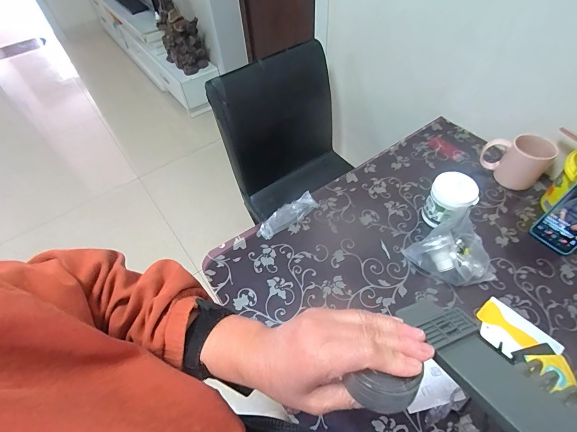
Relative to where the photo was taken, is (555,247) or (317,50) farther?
(317,50)

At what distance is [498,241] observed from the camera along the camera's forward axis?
0.665m

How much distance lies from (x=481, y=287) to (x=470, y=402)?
8.40 inches

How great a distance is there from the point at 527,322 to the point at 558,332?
0.162 feet

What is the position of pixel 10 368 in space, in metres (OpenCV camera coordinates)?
(-0.157, 0.086, 0.177)

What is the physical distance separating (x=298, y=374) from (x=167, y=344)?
0.121 m

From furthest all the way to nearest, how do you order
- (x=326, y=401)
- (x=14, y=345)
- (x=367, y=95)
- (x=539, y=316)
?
1. (x=367, y=95)
2. (x=539, y=316)
3. (x=326, y=401)
4. (x=14, y=345)

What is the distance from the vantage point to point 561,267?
0.622 meters

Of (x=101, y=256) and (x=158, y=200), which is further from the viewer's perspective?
(x=158, y=200)

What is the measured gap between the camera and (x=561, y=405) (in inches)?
8.24

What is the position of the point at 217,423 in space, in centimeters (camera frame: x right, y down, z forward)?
(-5.6, 16.4, 24.7)

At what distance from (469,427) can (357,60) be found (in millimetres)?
1154

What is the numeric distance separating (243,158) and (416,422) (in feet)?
3.004

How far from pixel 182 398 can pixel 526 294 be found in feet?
2.102

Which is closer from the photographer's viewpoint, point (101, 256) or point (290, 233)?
point (101, 256)

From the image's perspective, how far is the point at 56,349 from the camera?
196mm

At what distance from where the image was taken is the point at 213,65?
2062 millimetres

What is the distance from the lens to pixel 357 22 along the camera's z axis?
111.2cm

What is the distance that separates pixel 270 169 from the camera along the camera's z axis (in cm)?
123.9

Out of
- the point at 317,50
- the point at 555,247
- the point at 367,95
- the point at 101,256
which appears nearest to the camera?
the point at 101,256

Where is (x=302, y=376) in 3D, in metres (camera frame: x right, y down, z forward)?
(0.010, 0.115, 0.225)

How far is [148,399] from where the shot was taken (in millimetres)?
224

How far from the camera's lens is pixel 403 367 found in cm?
21.6
